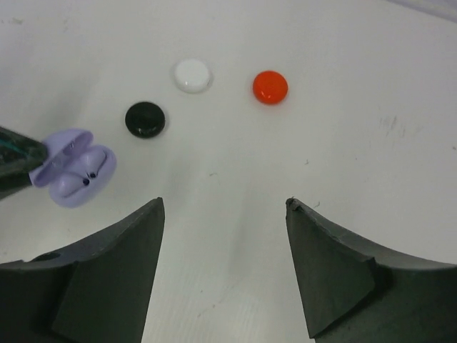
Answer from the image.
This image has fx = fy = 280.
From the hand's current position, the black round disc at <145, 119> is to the left.
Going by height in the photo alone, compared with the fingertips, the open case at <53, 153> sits higher.
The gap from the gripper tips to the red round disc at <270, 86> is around 10.6 inches.
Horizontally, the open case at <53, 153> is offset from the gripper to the left.
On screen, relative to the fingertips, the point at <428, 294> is lower.
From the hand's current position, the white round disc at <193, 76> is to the left.
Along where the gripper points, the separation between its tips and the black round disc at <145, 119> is 7.4 inches.
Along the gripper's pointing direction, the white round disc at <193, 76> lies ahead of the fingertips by 10.0 inches.
